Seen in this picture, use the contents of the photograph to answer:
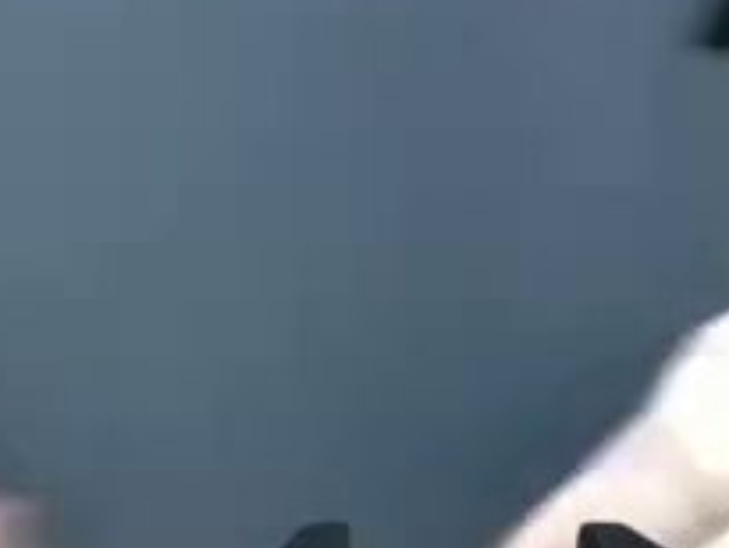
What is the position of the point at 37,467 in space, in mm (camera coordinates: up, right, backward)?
(-50, -84, -294)

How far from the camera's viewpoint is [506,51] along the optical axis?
1.188ft

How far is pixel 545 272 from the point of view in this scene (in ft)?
1.168

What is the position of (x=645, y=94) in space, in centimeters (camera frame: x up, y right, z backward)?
(5.7, 9.0, -37.5)

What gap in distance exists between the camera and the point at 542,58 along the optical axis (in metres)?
0.366

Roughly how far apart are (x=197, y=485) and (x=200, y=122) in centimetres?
10.0

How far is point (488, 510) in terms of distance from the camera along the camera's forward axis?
33.7cm

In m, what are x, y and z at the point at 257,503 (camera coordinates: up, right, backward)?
(-0.063, -0.029, -0.312)

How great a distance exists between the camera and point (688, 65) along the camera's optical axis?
381 millimetres

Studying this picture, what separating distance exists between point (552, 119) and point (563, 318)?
6.2 centimetres

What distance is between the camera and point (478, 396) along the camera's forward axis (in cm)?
34.1

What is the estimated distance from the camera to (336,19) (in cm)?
34.3

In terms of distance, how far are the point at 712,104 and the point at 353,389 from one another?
0.156 m

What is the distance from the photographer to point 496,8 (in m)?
0.363

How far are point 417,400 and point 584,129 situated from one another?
0.339ft

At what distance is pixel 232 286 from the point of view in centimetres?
32.0

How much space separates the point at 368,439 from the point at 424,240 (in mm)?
62
